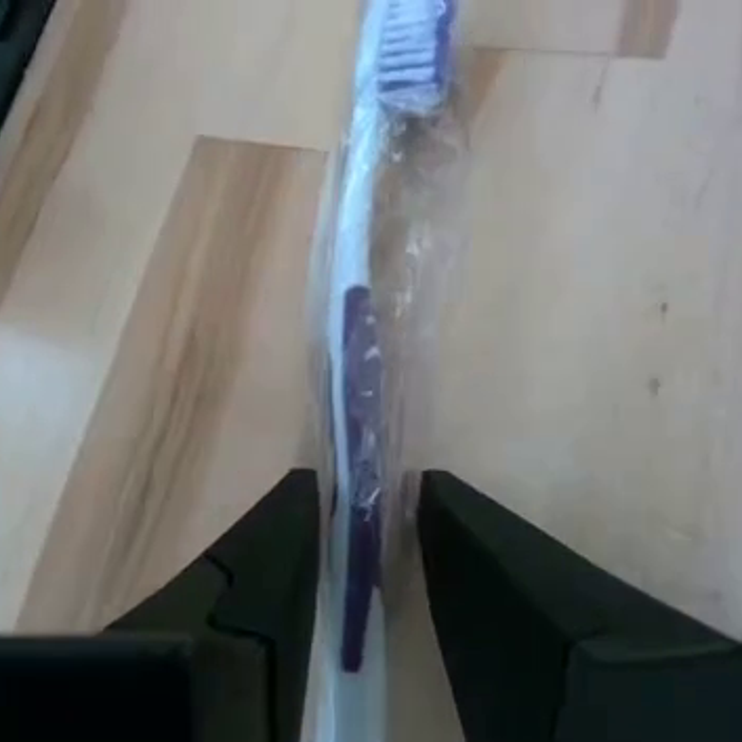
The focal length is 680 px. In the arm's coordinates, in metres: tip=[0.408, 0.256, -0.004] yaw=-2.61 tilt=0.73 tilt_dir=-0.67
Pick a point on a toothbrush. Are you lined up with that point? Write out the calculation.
Toothbrush: at (354, 707)
Going straight down, the gripper lands at: (370, 496)
Gap right in the picture ≈ -0.005 m
Gap up in the picture ≈ -0.032 m
Picture right, in the arm's axes = (cos(yaw), sin(yaw)) = (cos(-2.61), sin(-2.61)) = (-0.862, -0.507)
Picture up, in the arm's axes = (-sin(yaw), cos(yaw)) = (0.507, -0.862)
Move = gap right × picture right + gap up × picture up = -0.005 × (-0.862, -0.507) + (-0.032) × (0.507, -0.862) = (-0.012, 0.030) m
Target = tip + move = (0.408, 0.256) + (-0.012, 0.030) = (0.396, 0.286) m
Length of the move = √((-0.012)² + 0.030²) = 0.032 m
Lined up (within 0.02 m)? 0.032 ≥ 0.02, so no
